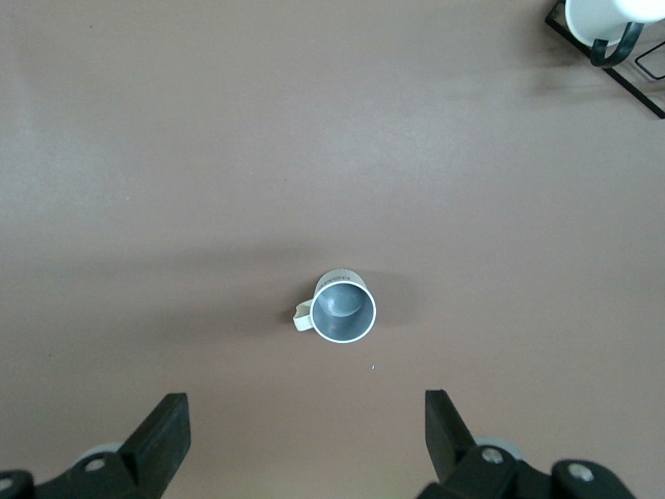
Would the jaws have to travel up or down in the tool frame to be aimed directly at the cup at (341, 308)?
Down
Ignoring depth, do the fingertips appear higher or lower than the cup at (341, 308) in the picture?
Lower
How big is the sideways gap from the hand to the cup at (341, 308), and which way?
Right: 2.4 centimeters
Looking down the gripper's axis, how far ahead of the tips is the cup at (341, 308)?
43.4 centimeters
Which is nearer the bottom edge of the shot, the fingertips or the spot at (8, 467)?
The spot at (8, 467)
